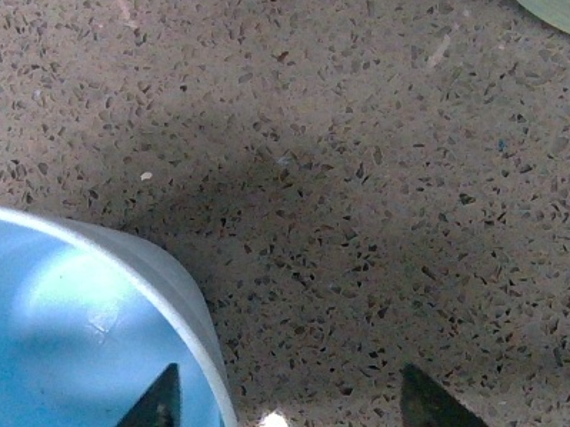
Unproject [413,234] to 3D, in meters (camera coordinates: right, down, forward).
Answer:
(0.033, 0.006, 0.152)

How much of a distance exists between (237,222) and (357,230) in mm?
32

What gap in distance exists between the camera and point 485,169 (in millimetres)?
153

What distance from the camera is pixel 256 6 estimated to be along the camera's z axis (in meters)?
0.159

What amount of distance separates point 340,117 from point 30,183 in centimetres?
8.9

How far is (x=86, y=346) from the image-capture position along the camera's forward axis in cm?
15.1

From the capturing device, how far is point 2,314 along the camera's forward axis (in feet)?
0.466

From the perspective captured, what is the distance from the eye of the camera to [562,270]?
0.150 metres

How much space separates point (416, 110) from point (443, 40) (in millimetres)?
20

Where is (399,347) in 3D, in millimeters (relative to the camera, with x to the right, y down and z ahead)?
(30, 35, 150)

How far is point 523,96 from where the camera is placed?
15.4cm

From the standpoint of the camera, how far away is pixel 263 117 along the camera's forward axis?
0.156m

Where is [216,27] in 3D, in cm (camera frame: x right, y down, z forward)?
(-1.9, -5.1, 15.9)

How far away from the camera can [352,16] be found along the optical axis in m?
0.157

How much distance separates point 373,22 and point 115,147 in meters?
0.078

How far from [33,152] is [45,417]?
7.4 centimetres

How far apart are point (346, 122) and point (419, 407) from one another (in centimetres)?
8.5

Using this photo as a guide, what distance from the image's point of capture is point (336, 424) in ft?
0.489
